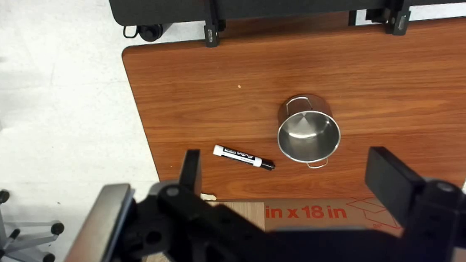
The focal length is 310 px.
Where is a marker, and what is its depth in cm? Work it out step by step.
Pixel: (221, 151)
Edge pixels: (214, 149), (274, 166)
Apparent size = sqrt((274 - 214)**2 + (166 - 149)**2) = 62 px
True size ~ 12.1 cm
Distance = focal length * true size / apparent size = 310 * 12.1 / 62 = 60.5 cm
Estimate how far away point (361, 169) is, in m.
0.594
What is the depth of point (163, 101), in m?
0.547
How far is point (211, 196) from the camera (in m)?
0.673
